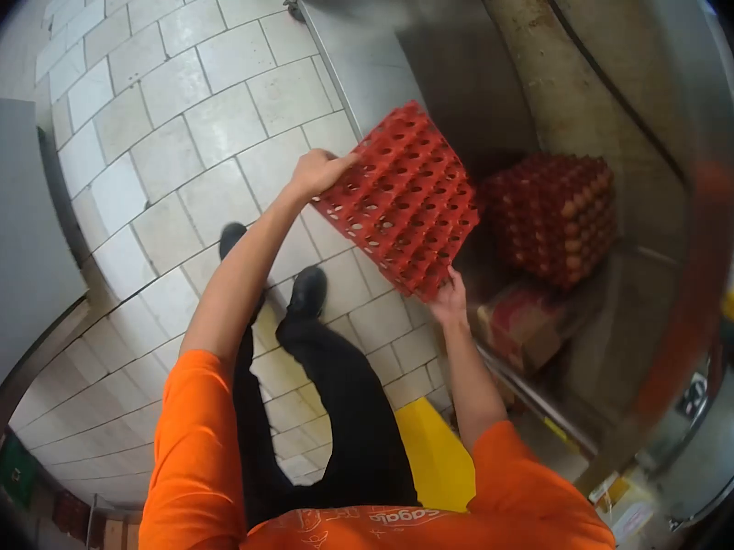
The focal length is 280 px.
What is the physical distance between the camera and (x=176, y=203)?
26.58 inches

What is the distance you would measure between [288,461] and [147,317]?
943 millimetres

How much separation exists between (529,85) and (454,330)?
90.3 centimetres

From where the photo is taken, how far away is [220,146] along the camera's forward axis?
659 millimetres

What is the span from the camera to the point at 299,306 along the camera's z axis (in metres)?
0.855

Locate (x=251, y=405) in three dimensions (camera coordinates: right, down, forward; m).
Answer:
(-0.208, 0.235, 0.439)

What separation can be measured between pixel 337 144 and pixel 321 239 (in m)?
0.295

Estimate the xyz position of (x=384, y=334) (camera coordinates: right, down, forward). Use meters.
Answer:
(0.066, 0.222, 1.045)

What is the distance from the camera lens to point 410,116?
18.14 inches

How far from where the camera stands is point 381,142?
1.463 feet

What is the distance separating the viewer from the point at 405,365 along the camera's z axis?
1145 millimetres

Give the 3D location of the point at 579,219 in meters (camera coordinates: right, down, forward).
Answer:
(0.496, -0.126, 0.512)

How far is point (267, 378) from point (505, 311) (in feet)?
2.913

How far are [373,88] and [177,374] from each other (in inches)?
27.34

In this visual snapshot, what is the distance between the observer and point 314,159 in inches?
14.95

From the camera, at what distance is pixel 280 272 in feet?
2.760

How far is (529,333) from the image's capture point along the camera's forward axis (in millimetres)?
849

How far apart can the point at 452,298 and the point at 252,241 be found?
399mm
